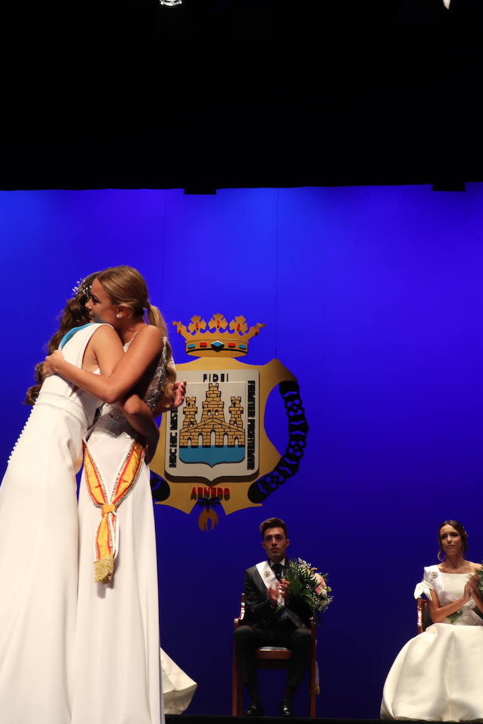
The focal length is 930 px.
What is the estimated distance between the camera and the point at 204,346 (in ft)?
23.2

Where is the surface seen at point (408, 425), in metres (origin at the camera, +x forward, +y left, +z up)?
(6.79, -1.21, -0.46)

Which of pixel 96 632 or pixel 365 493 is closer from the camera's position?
pixel 96 632

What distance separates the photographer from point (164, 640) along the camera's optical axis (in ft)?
21.6

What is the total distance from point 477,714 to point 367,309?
3.06 m

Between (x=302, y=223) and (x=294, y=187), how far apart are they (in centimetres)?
29

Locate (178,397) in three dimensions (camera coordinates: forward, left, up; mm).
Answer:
(3186, 217, -121)

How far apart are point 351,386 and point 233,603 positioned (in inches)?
71.0

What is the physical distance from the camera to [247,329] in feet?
23.2

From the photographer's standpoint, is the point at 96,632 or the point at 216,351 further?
the point at 216,351

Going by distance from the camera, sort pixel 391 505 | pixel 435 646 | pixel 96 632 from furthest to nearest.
pixel 391 505 → pixel 435 646 → pixel 96 632

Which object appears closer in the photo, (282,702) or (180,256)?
(282,702)

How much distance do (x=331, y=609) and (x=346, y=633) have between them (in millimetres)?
192

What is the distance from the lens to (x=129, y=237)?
23.9 ft

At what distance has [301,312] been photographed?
7.06 metres

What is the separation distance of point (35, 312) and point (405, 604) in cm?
351

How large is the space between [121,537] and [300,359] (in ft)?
14.0

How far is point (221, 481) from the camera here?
6.90 metres

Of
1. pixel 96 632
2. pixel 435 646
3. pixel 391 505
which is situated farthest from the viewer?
pixel 391 505

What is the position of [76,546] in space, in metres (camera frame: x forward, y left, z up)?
(2.83, 0.50, -0.56)

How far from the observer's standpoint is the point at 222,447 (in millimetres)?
6956

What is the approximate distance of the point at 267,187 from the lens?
7273 mm

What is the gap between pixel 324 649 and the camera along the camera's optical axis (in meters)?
6.50
